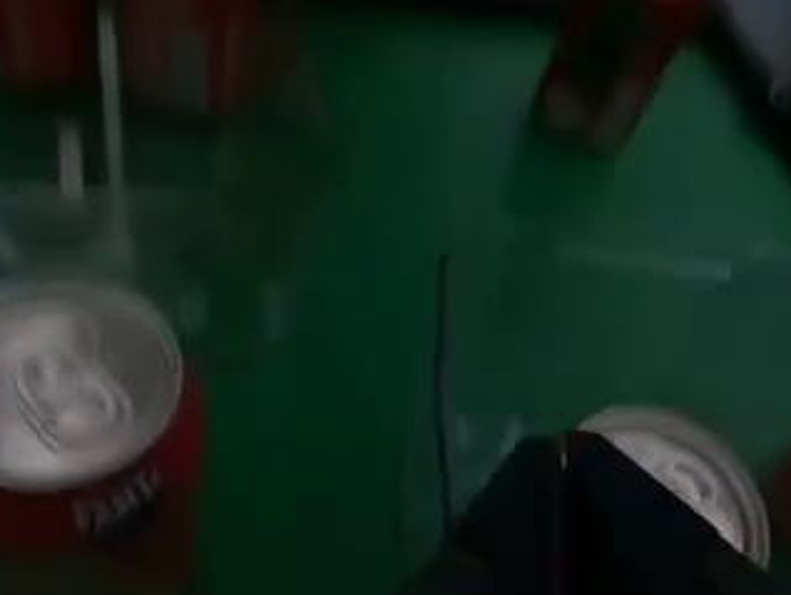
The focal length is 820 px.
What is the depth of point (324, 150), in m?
0.43
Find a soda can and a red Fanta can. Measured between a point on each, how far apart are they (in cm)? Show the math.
Soda can: at (53, 414), depth ≈ 17.3 cm
Red Fanta can: at (640, 8), depth ≈ 42.4 cm
Gap across the image ≈ 26.0 cm
Depth gap = 42.4 − 17.3 = 25.1 cm
Total distance = √(gap across the image² + depth gap²) = √(26.0² + 25.1²) = 36.1 cm
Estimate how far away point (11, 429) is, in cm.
16.9
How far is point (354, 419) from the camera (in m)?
0.34
